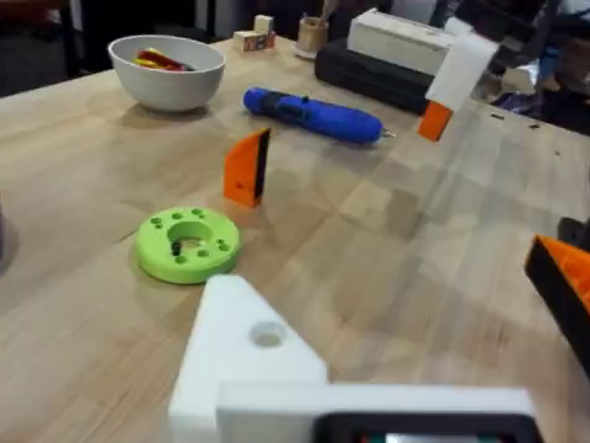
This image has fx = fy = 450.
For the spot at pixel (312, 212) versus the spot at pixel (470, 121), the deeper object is the spot at pixel (470, 121).
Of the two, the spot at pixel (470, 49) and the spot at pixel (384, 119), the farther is the spot at pixel (384, 119).
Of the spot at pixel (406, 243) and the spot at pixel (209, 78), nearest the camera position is the spot at pixel (406, 243).
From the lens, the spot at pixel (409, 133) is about 72 cm away.
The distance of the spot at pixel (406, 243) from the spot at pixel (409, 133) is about 30 cm.
